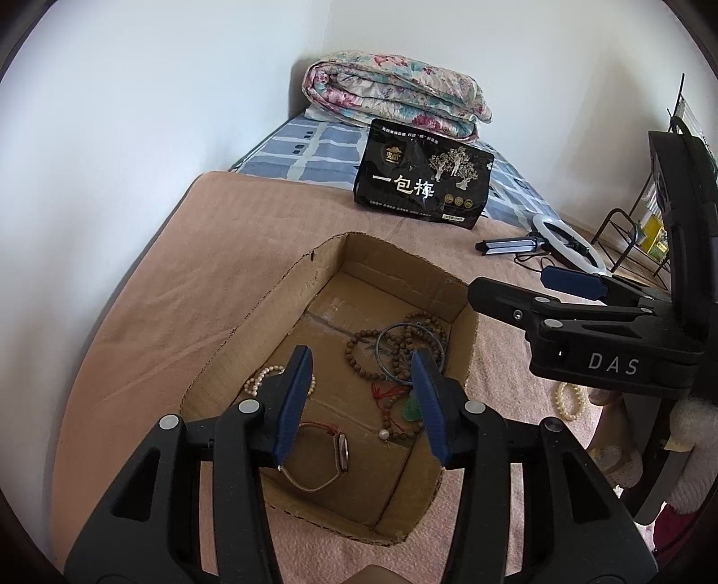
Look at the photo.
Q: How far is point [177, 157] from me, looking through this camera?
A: Roughly 13.6 inches from the viewpoint.
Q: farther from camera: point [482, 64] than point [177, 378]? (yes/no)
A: yes
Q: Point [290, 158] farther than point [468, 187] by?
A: Close to 6.6 inches.
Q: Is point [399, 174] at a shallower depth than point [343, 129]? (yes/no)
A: yes
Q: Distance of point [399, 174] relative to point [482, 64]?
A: Close to 52.3 inches.
